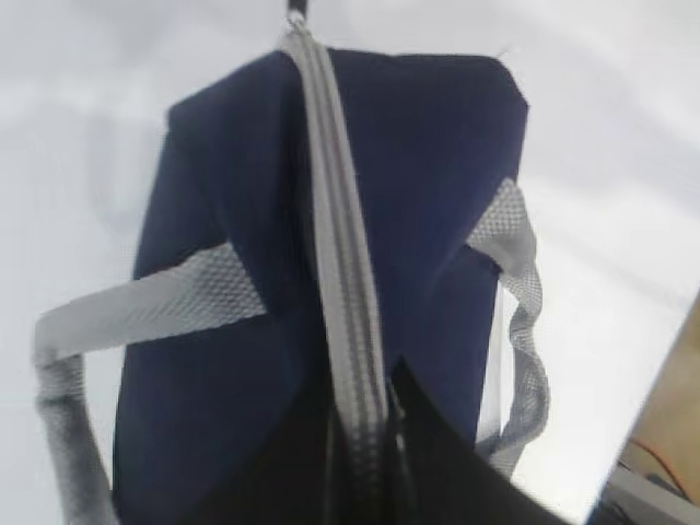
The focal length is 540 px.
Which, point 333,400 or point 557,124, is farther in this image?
point 557,124

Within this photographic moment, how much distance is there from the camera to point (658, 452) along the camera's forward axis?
4.172ft

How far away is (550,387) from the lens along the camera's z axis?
377 millimetres

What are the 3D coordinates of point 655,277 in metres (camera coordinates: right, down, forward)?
(0.230, 0.024, 0.409)

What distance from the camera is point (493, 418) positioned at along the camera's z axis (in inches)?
14.34

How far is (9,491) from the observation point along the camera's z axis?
1.041 feet

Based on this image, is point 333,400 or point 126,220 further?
point 126,220

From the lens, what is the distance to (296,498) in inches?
2.59

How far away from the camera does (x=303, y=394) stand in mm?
95

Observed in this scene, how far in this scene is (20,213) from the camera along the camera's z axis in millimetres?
360

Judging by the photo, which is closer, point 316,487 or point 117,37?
point 316,487

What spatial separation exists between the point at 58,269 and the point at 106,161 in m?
0.079

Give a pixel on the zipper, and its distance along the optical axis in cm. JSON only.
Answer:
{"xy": [365, 436], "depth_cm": 9.4}

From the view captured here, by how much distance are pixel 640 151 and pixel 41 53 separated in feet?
1.507

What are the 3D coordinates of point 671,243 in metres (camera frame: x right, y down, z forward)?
(0.247, -0.001, 0.418)

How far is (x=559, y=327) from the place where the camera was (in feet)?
1.275

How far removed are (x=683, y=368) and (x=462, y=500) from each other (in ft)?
4.994

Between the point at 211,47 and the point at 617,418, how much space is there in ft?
1.288
